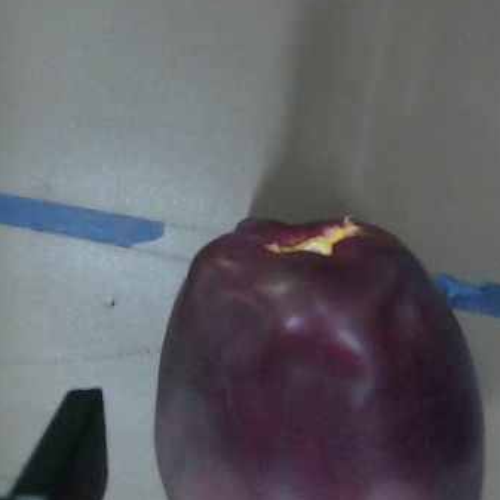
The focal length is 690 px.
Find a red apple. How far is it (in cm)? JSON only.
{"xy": [318, 387], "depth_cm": 13.7}
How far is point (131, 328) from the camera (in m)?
0.208
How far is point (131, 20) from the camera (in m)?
0.182
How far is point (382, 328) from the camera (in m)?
0.141
